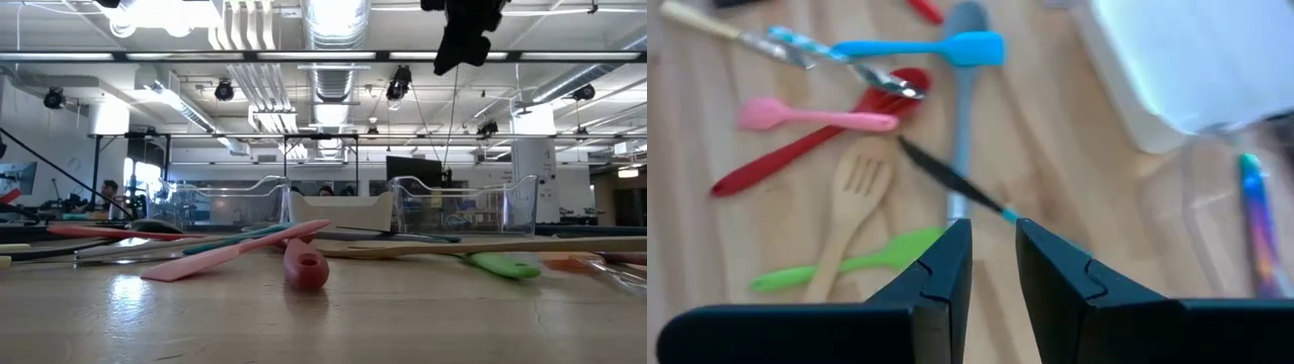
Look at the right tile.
From the jaws, how far left or right is the shiny utensil at pixel (1253, 198)? I need it in m. Roughly is fine.
Answer: 0.26 metres to the right.
In the direction the fingers point, how far is the shiny utensil at pixel (1253, 198) ahead of the jaws? I need it in m. Roughly is fine.
Answer: Around 0.19 metres.
